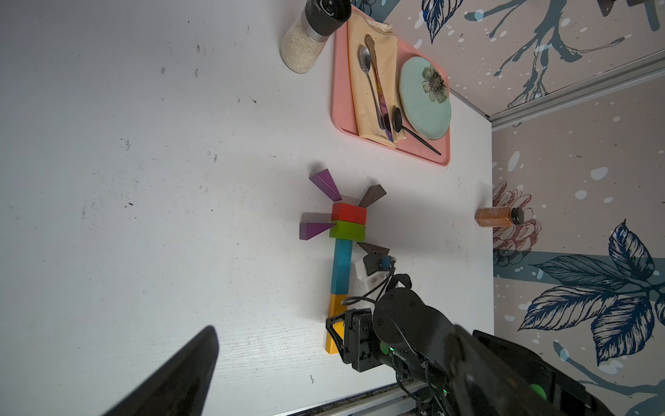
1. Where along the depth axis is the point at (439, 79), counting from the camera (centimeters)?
~62.8 cm
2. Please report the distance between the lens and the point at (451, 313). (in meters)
~0.604 m
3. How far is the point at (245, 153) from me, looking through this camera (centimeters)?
~36.4 cm
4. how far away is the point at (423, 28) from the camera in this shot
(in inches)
~21.8 in
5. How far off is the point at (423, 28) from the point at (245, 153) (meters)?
~0.511 m
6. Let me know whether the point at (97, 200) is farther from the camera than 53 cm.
nope
